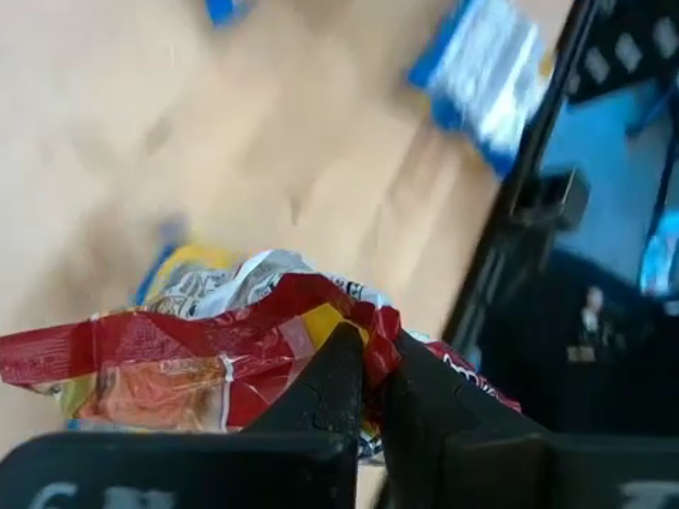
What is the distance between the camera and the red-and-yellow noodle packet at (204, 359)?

~0.106 m

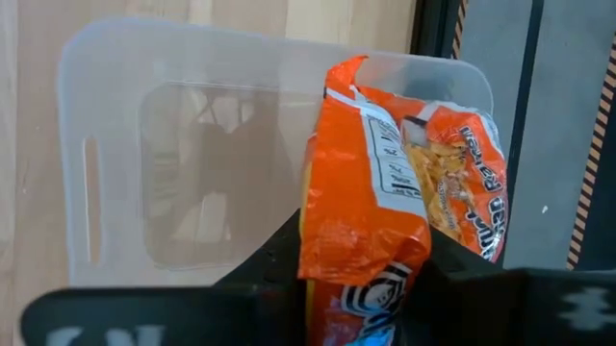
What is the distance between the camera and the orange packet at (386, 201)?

~0.067 m

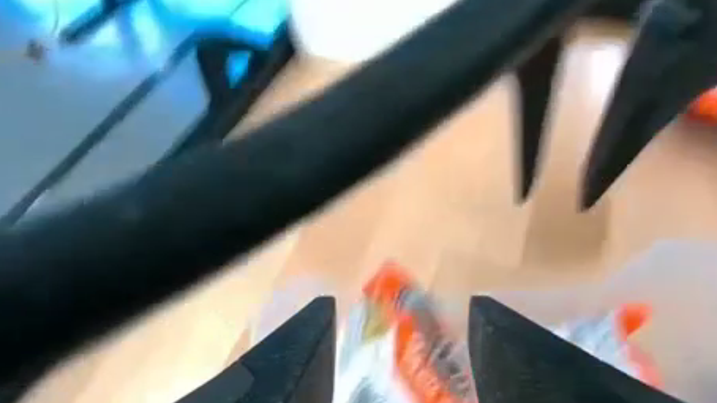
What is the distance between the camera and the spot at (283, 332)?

~0.085 m

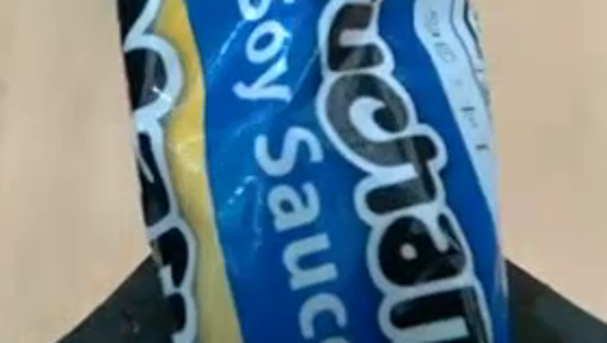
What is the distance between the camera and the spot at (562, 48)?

~0.372 m

